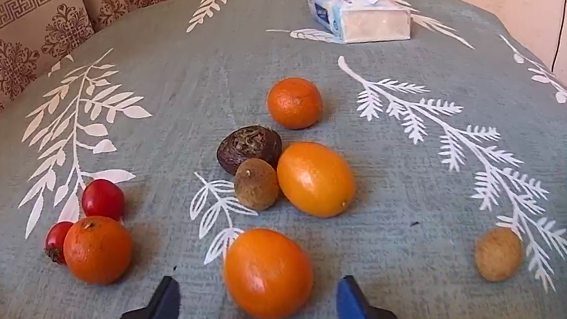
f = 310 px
Q1. Calling sorted(objects, key=lambda o: o.y) on pixel coordinates with y pointing down, which is first, the lemon-like orange fruit at (294, 99) or the smooth orange at (265, 270)? Answer in JSON.
A1. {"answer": "the lemon-like orange fruit"}

Q2. With one ping from a sonar on the camera, would it pick up the echo off the lemon-like orange fruit at (294, 99) before the one off the smooth orange at (265, 270)? Answer in JSON.
A2. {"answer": "no"}

